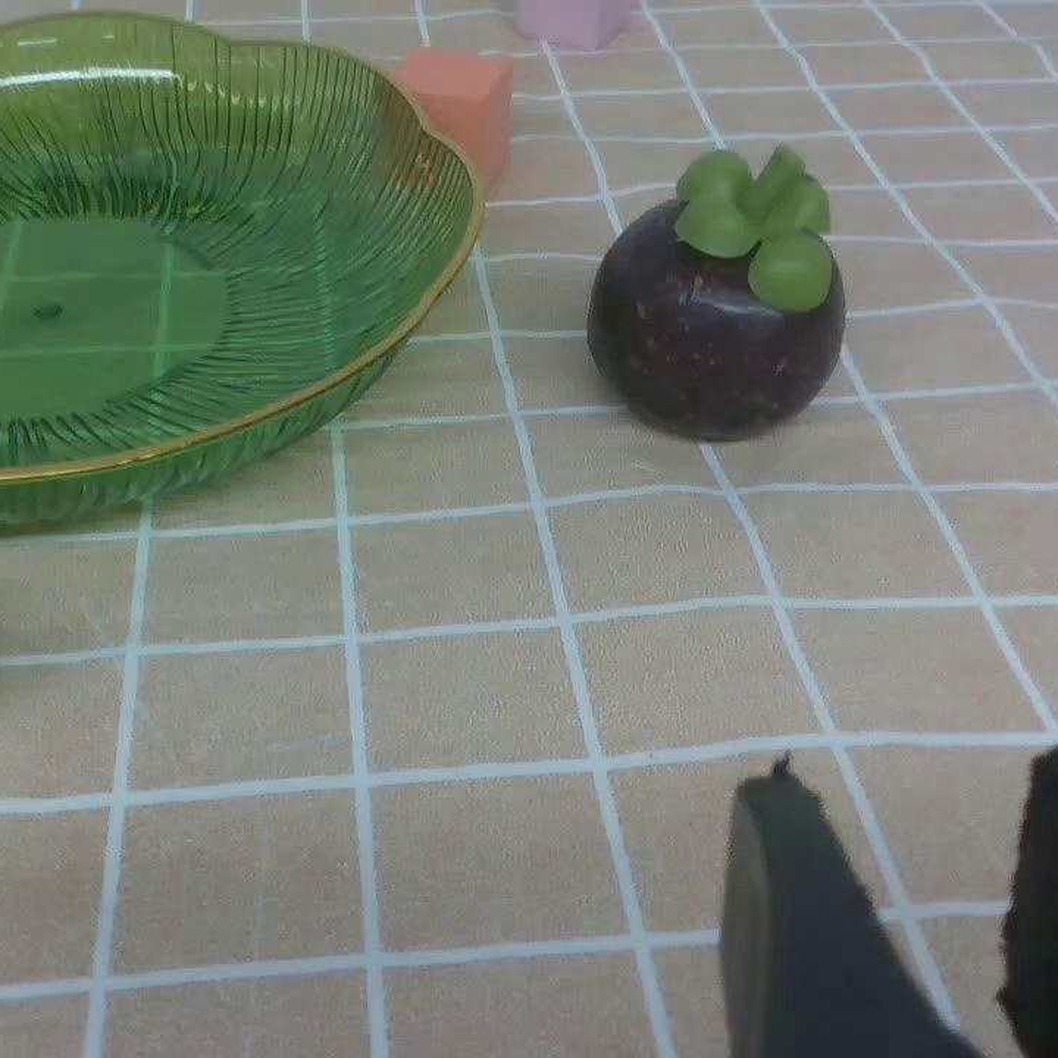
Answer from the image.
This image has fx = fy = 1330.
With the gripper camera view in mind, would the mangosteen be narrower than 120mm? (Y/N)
Y
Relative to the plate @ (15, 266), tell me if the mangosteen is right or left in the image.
right
